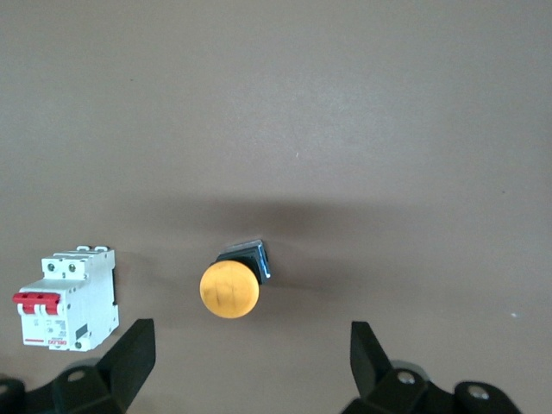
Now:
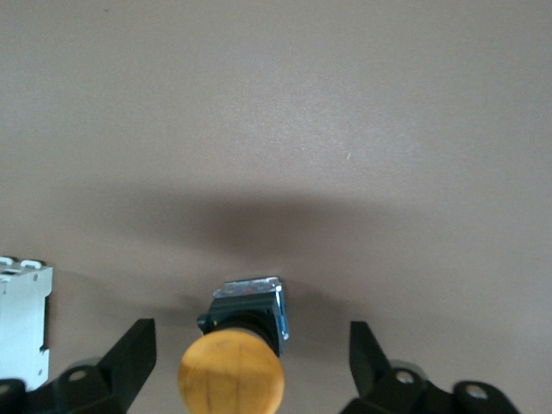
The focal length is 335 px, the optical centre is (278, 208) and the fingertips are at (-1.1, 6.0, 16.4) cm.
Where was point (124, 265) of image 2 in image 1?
[161, 244]
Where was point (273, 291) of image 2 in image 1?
[256, 246]
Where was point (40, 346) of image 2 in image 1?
[112, 301]
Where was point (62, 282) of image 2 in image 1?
[121, 259]
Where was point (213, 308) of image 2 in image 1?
[218, 258]
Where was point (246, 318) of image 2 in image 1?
[237, 259]
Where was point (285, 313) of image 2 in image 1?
[266, 261]
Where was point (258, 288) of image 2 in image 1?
[246, 246]
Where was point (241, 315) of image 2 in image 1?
[234, 258]
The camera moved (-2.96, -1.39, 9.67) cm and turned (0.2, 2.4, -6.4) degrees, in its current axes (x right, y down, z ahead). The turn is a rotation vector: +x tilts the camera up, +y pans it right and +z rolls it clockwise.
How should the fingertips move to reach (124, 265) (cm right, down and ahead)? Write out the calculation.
Same point in image 1: (161, 244)
Lens distortion: small
With the camera's turn undone = (161, 244) rotated by (-0.2, -2.4, 6.4) degrees = (142, 231)
Disparity in y = 231 - 265 = -34 px
Pixels from centre = 231 - 208 = 23 px
Depth = (focal length * move down - pixels from centre * move ahead) / disparity = (335 * (-1.39) - 23 * 9.67) / (-34) = (-465.65 - 222.41) / (-34) = -688.06 / (-34) = 20.2 cm
Right of the camera = (x - centre x) * depth / focal length = (124 - 278) * 20.2 / 335 = -9.3 cm
Down from the camera = (y - centre y) * depth / focal length = (265 - 208) * 20.2 / 335 = 3.4 cm
From the fingertips = (right, down, depth) - fingertips = (-9.3, 3.4, 20.2) - (-1.1, 6.0, 16.4) = (-8.2, -2.6, 3.8) cm
Between the fingers? no
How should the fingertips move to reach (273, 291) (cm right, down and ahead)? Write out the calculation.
Same point in image 1: (256, 246)
Lens distortion: small
With the camera's turn undone = (256, 246) rotated by (-0.2, -2.4, 6.4) degrees = (238, 244)
Disparity in y = 244 - 291 = -47 px
Pixels from centre = 244 - 208 = 36 px
Depth = (focal length * move down - pixels from centre * move ahead) / disparity = (335 * (-1.39) - 36 * 9.67) / (-47) = (-465.65 - 348.12) / (-47) = -813.77 / (-47) = 17.3 cm
Right of the camera = (x - centre x) * depth / focal length = (273 - 278) * 17.3 / 335 = -0.3 cm
Down from the camera = (y - centre y) * depth / focal length = (291 - 208) * 17.3 / 335 = 4.3 cm
From the fingertips = (right, down, depth) - fingertips = (-0.3, 4.3, 17.3) - (-1.1, 6.0, 16.4) = (0.8, -1.7, 0.9) cm
Between the fingers? maybe
